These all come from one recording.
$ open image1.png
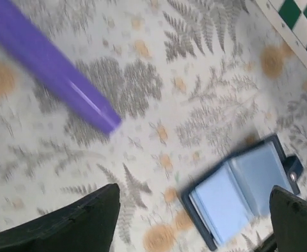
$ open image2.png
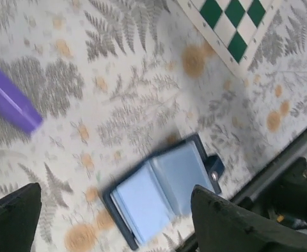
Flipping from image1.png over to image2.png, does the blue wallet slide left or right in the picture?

left

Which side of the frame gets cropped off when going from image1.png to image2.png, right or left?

left

